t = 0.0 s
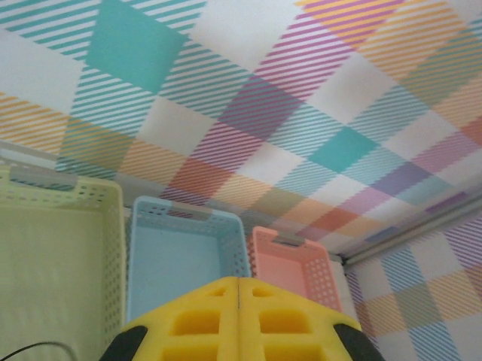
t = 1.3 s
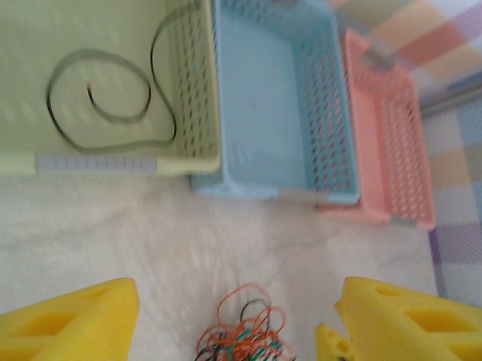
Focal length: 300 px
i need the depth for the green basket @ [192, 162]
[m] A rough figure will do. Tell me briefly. From where the picture was taken, the green basket @ [192, 162] is about 0.25 m away.
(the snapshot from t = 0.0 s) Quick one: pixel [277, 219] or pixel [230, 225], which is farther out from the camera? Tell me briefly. From the camera's viewpoint, the farther of pixel [230, 225] and pixel [277, 219] is pixel [277, 219].
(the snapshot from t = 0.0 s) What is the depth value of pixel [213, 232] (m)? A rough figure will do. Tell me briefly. Pixel [213, 232] has a depth from the camera of 0.60 m.
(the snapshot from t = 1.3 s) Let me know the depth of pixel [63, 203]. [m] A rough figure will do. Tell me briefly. The distance from the camera to pixel [63, 203] is 0.26 m.
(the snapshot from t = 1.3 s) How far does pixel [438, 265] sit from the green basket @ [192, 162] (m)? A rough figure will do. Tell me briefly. The 3D distance between the green basket @ [192, 162] and pixel [438, 265] comes to 0.70 m.
